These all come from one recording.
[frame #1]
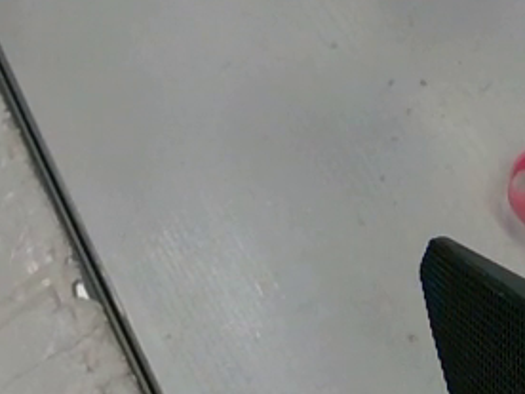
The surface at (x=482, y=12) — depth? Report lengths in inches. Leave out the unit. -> 14.7
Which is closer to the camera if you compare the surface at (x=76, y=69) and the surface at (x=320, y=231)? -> surface at (x=320, y=231)
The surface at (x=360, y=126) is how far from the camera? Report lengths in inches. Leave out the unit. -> 14.7
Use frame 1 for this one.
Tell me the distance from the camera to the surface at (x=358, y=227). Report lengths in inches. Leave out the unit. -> 14.1
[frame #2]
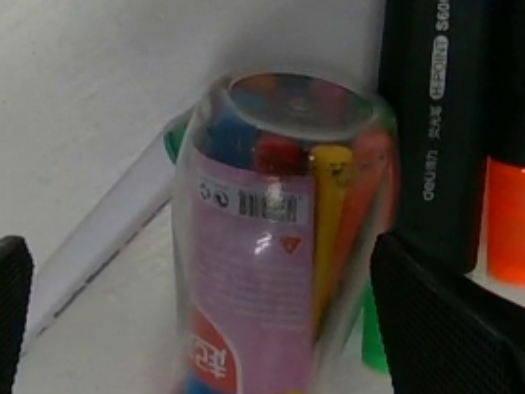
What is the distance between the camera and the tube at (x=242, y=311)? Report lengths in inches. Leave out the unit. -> 6.5
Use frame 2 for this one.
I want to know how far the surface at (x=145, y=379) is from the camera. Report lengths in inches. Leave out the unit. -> 9.2
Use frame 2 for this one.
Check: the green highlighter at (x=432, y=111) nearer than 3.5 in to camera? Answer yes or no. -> no
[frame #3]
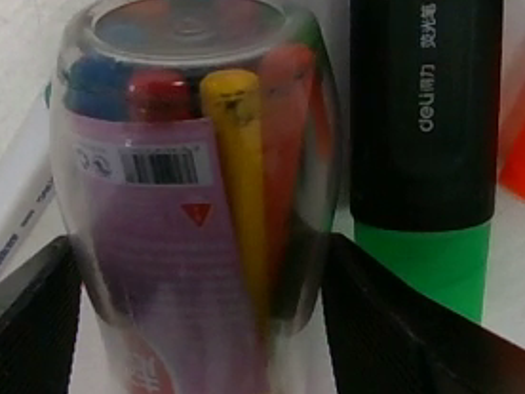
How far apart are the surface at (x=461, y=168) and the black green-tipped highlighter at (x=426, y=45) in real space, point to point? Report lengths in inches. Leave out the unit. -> 1.0
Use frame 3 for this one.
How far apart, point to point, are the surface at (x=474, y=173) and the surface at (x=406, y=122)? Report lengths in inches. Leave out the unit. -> 0.7
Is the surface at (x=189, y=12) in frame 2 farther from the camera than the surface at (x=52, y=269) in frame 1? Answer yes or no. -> no
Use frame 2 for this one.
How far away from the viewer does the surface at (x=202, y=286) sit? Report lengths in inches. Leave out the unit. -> 6.6
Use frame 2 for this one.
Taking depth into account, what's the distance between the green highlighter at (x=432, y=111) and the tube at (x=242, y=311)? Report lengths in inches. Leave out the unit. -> 2.4
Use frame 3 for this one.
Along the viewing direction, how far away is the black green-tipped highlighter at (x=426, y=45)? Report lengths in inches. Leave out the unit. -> 5.1
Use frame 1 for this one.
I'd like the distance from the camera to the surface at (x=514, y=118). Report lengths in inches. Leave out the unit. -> 14.0
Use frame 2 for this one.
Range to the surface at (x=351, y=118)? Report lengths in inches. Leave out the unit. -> 6.0
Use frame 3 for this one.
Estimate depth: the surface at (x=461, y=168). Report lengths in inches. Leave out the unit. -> 5.5
